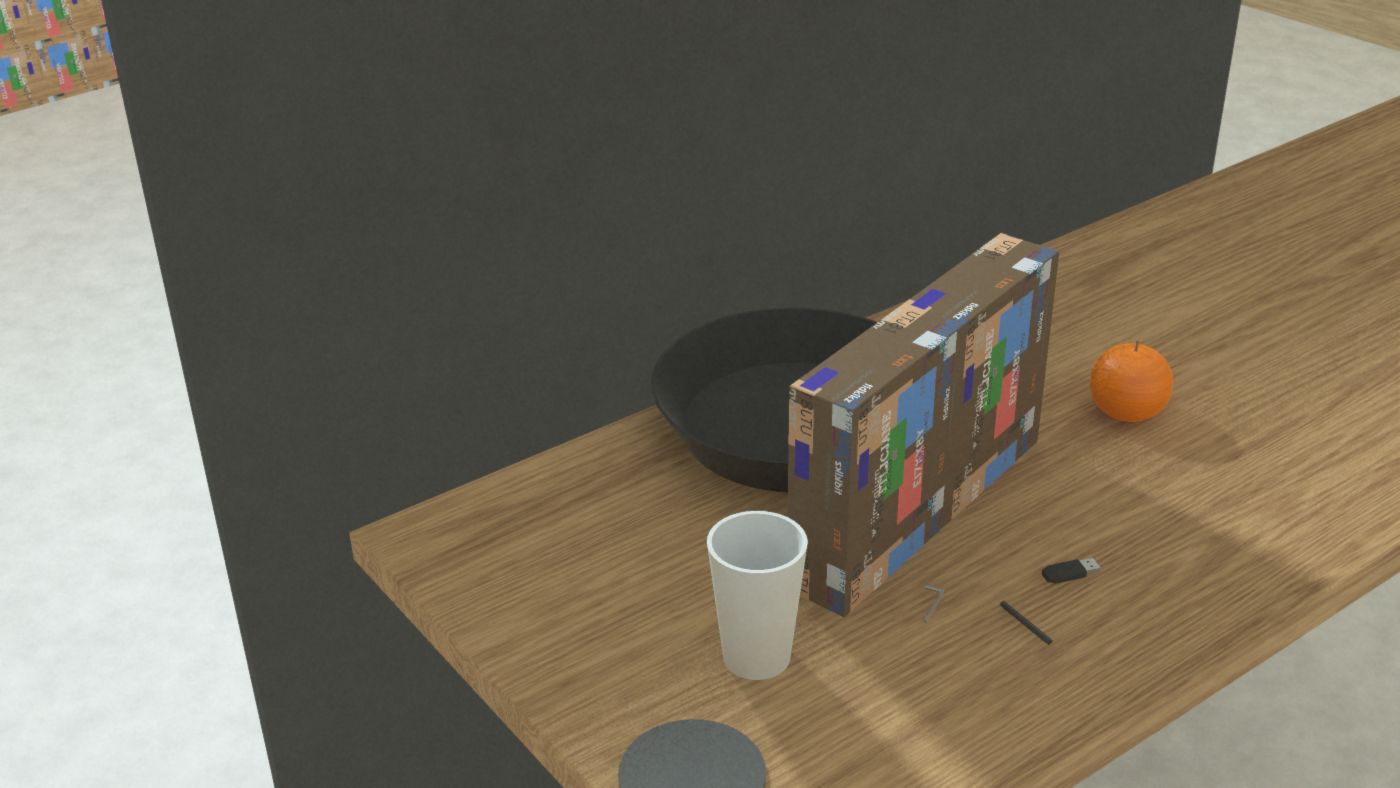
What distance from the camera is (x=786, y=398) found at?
1.412 meters

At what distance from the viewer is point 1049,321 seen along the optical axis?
1.292 metres

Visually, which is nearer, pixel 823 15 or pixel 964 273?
pixel 964 273

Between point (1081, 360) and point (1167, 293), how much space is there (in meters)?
0.158

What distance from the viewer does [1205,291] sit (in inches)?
61.59

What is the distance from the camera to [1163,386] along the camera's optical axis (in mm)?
1348

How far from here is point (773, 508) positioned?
4.226ft

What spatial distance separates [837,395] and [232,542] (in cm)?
73.0

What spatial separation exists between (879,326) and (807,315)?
0.289 m

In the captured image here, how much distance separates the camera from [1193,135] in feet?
7.367

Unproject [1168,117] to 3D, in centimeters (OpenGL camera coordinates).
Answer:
(62.3, 36.8, -219.2)

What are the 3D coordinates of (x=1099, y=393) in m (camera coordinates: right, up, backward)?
(0.330, 0.000, -1.363)

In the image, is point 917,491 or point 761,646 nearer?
point 761,646

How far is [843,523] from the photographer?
1134 millimetres

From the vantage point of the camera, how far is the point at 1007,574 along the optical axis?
1.216 m

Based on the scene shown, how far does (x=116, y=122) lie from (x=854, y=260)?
9.642ft

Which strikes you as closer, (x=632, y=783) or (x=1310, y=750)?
(x=632, y=783)
